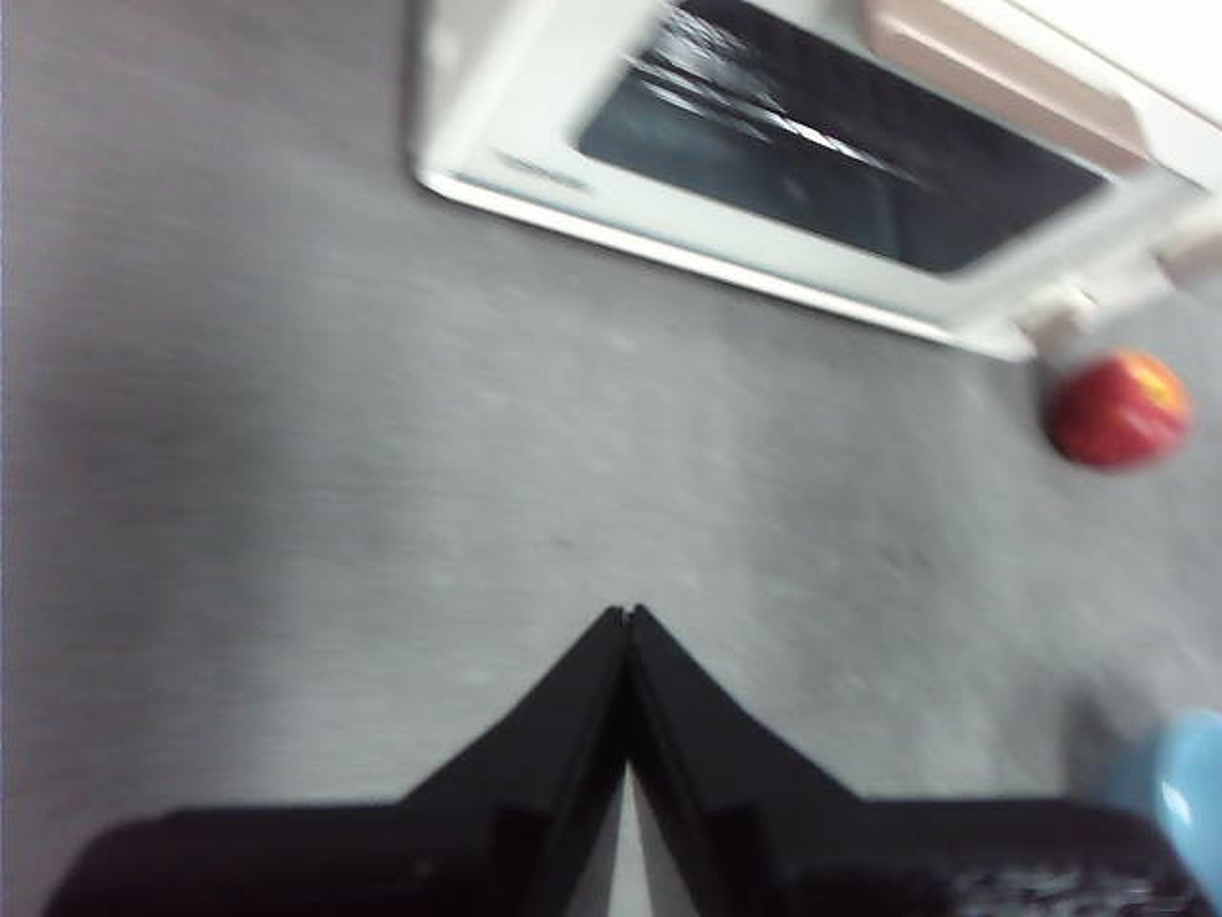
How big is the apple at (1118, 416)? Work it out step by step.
Real size ≈ 7.3 cm
Edge pixels: (1091, 361), (1143, 465)
Apparent size = √((1143 − 1091)² + (465 − 361)²) = 116 px
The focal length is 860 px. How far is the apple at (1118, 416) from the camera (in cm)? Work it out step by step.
Depth = focal length × real size / apparent size = 860 × 7.3 / 116 = 54.1 cm
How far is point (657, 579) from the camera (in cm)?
37.8
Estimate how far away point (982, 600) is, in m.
0.484
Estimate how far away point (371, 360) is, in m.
0.343
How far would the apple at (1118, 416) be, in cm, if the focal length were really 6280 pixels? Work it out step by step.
Depth = focal length × real size / apparent size = 6280 × 7.3 / 116 = 395.2 cm
